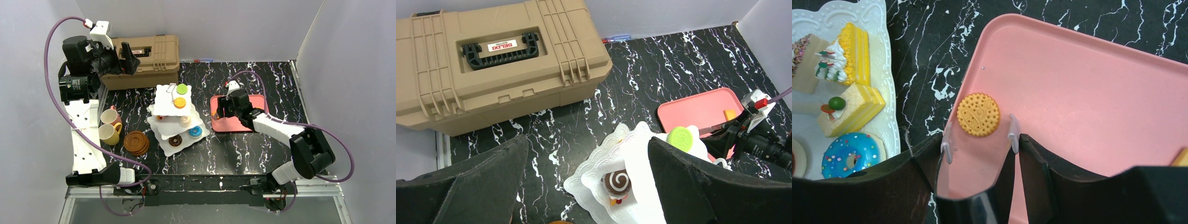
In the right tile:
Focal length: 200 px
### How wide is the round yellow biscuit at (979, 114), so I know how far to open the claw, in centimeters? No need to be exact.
Close to 5 cm.

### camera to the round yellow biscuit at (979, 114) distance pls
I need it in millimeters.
It's roughly 222 mm from the lens.

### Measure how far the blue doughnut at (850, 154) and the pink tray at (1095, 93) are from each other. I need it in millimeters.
Somewhere around 275 mm.

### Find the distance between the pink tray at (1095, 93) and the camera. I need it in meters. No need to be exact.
Around 0.22 m.

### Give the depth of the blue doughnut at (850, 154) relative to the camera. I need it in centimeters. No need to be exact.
Its depth is about 22 cm.

